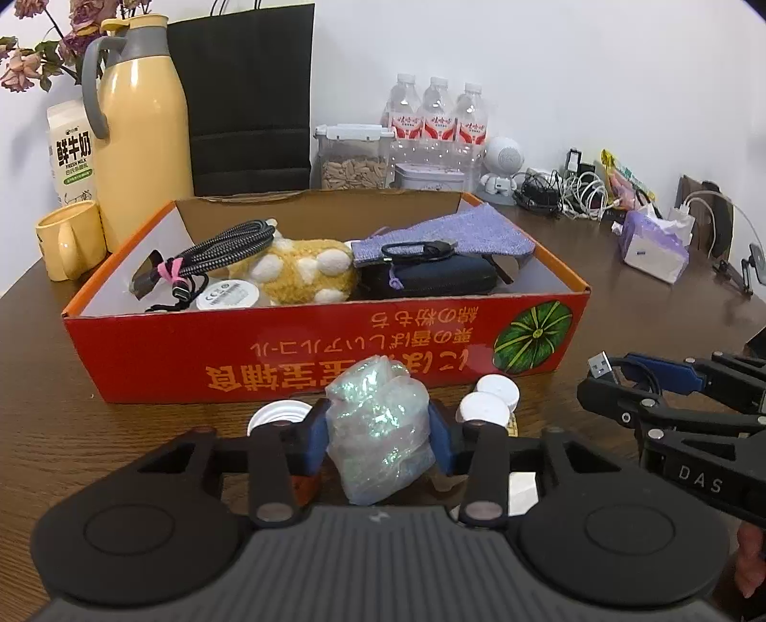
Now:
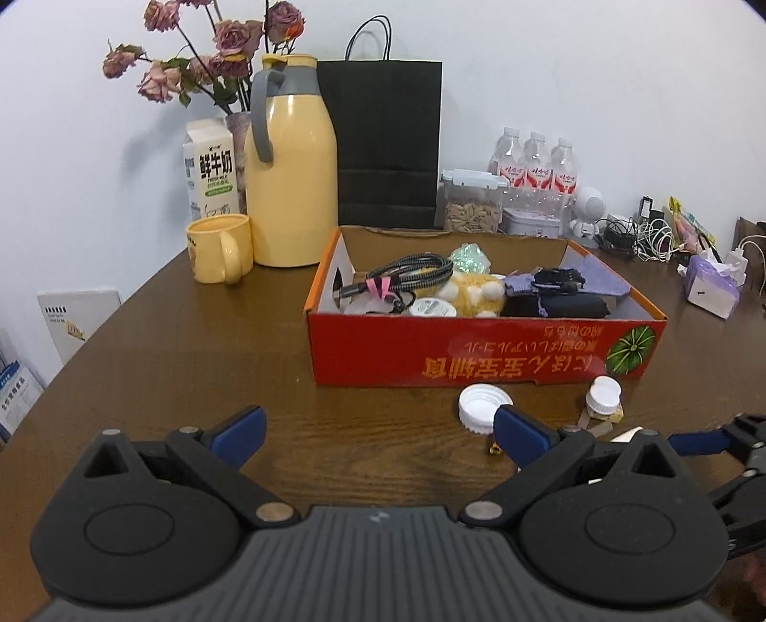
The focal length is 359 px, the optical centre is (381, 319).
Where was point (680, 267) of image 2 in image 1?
[615, 224]
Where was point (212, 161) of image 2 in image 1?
[69, 146]
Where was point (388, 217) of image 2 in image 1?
[257, 184]
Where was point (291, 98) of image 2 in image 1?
[135, 63]
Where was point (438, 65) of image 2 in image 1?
[311, 7]
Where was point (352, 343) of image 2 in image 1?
[115, 353]
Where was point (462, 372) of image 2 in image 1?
[263, 382]
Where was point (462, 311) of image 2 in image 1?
[289, 294]
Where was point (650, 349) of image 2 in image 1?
[567, 333]
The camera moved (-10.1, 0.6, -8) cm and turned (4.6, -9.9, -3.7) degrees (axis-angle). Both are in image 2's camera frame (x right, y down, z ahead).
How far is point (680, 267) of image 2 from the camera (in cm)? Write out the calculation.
Match in image 1: (615, 224)
Lens distortion: too large to triangulate
Estimated depth: about 60.1 cm
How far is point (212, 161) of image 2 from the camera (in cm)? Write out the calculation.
Match in image 1: (69, 146)
Lens distortion: too large to triangulate
Estimated depth: about 49.8 cm
